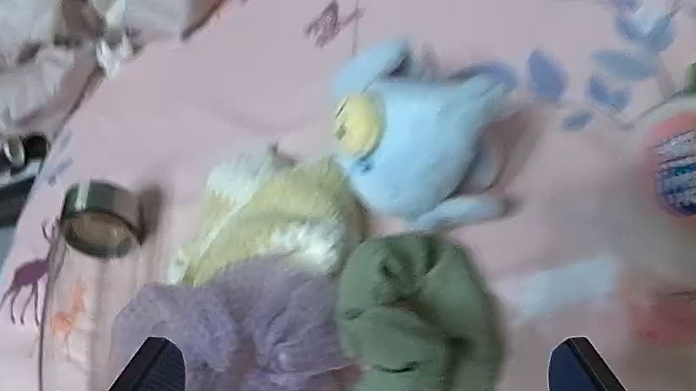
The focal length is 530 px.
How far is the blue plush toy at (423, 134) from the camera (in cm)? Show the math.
Physical size ~ 6.6 cm
Edges: (335, 132), (485, 137)
Size in the image = sqrt((485 - 335)**2 + (137 - 132)**2) = 150 px
Depth = focal length * physical size / size in the image = 530 * 6.6 / 150 = 23.3 cm
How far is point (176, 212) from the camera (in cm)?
37.7
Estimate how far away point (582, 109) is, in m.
0.290
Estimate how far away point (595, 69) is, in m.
0.302
